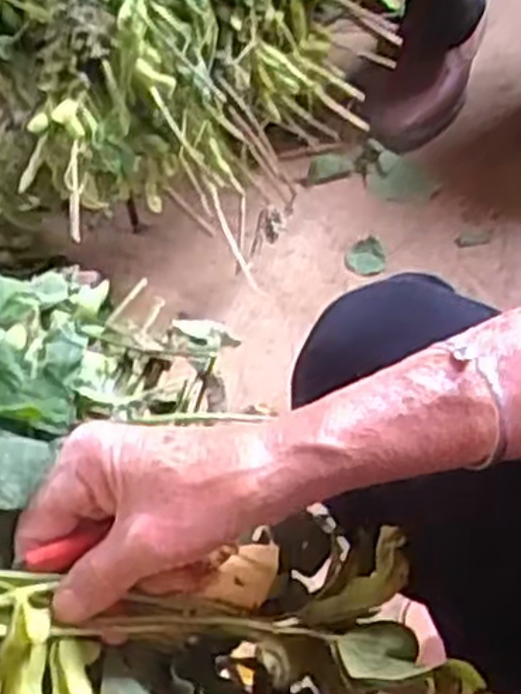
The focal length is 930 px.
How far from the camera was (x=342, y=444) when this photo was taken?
0.366 metres

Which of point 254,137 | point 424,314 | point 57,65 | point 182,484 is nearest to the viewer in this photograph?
point 182,484

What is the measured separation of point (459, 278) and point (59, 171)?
1.334ft

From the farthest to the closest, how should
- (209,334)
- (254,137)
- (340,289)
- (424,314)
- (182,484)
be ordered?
(340,289), (254,137), (209,334), (424,314), (182,484)

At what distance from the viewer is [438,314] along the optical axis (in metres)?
0.461

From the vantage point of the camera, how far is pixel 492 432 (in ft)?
1.242

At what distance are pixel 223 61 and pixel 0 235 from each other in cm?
31.9

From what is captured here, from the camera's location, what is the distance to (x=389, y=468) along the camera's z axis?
38.2cm

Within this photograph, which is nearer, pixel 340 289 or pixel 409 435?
pixel 409 435

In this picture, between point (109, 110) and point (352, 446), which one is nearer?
point (352, 446)

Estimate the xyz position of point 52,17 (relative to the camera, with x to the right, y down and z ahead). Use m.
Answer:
(-0.162, -0.255, 0.805)

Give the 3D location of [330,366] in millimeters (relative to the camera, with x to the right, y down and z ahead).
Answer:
(36, 11, 478)

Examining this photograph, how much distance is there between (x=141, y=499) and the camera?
36.0 centimetres

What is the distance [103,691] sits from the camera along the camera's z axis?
38.5 cm

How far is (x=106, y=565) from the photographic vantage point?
0.367m

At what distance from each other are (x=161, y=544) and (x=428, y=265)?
709 mm

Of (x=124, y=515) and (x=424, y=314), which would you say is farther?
(x=424, y=314)

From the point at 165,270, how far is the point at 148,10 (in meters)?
0.267

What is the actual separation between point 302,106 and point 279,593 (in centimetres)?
59.0

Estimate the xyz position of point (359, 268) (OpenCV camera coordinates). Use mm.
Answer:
(107, -81, 1016)

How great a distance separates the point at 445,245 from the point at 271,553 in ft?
2.118

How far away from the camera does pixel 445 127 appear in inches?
44.16

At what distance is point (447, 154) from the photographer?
1107 mm
